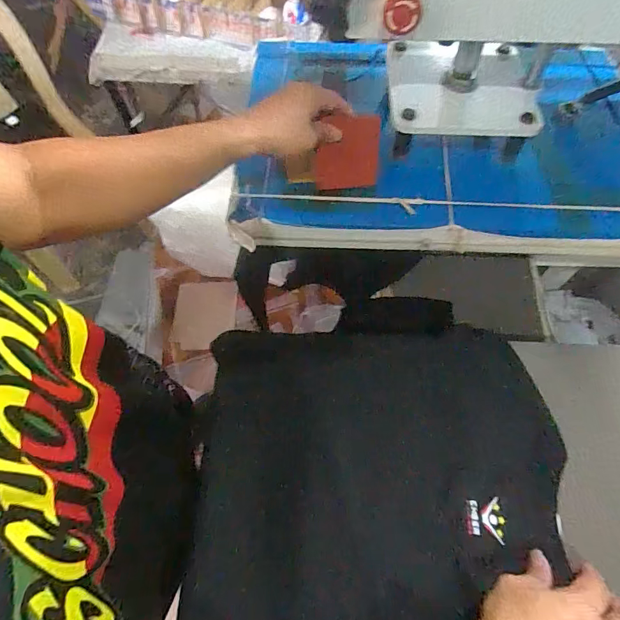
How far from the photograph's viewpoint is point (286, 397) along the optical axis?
0.542 metres

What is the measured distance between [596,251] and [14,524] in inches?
25.30

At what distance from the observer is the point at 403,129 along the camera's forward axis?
50.4cm

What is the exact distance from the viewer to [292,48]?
0.668m

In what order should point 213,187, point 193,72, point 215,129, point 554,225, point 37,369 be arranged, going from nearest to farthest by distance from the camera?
point 37,369, point 215,129, point 554,225, point 193,72, point 213,187

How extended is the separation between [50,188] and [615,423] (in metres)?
0.663

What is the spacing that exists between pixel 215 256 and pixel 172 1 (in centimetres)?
71.8

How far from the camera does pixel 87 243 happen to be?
1.572 m

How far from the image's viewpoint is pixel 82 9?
2103 millimetres

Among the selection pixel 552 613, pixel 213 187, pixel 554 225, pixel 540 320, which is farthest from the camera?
pixel 213 187

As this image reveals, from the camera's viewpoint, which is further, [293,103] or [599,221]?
[599,221]

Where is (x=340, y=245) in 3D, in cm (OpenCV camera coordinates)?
(4.3, -9.0, 54.6)

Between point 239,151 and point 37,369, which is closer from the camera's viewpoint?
point 37,369

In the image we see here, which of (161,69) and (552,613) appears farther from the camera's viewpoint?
(161,69)

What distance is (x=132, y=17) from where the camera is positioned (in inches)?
42.71

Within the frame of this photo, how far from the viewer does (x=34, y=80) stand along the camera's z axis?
4.511 feet

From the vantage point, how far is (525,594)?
332mm

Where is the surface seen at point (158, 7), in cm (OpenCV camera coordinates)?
(-39.6, -80.0, 103.7)

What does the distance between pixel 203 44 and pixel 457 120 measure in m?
0.891

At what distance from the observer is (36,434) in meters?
0.248

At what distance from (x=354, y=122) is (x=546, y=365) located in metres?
0.395

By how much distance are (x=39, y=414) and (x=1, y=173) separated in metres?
0.191

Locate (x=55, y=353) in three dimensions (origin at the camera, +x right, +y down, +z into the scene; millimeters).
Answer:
(-163, 26, 273)
